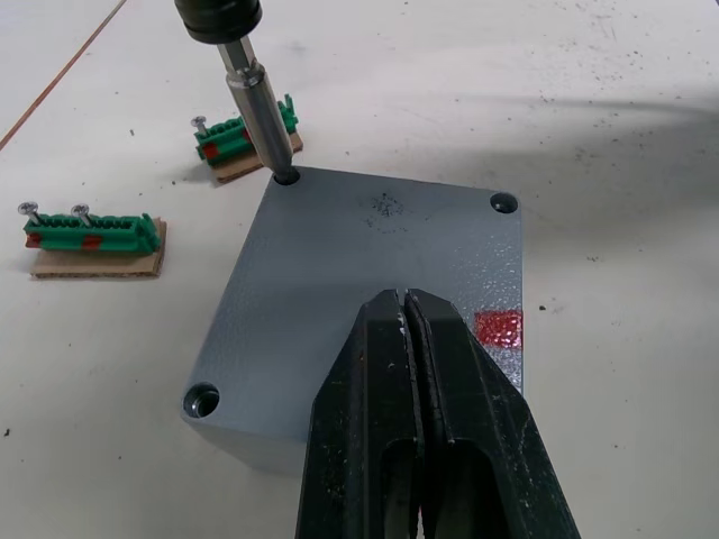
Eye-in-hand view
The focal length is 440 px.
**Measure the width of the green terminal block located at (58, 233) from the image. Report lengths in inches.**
0.5 in.

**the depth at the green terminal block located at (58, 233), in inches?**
6.8 in.

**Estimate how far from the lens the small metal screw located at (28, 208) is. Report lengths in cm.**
16.7 cm.

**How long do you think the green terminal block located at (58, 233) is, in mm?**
50 mm.

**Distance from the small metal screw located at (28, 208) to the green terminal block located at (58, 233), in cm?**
1.3 cm.

